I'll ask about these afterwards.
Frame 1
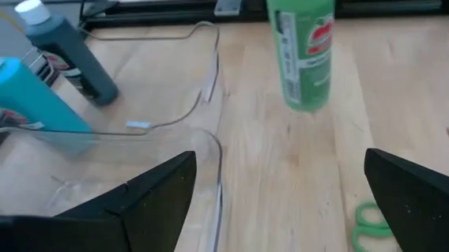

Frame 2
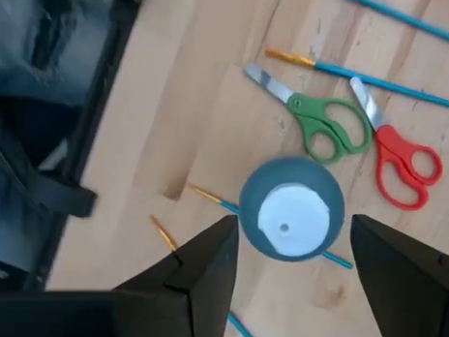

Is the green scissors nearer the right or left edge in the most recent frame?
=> right
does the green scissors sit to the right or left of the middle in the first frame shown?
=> right
